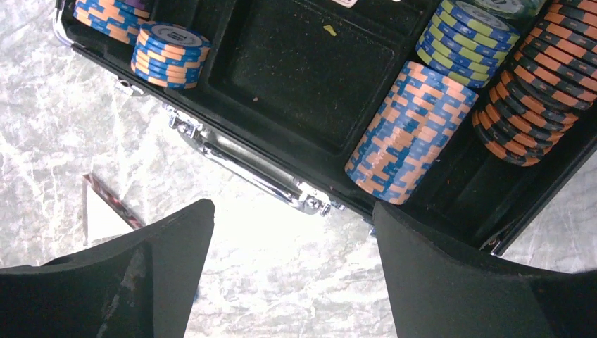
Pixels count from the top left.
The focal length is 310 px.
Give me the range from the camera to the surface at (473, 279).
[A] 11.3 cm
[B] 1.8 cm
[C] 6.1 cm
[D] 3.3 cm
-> C
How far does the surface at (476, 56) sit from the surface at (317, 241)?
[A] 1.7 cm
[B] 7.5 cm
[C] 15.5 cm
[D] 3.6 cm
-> C
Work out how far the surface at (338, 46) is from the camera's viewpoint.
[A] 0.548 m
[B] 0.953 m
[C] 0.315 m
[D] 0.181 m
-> D
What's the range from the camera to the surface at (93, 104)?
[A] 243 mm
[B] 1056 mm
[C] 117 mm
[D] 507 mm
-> A
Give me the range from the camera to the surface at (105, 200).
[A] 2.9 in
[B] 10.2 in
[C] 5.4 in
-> B
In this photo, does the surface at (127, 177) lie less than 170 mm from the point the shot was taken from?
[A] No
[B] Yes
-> A
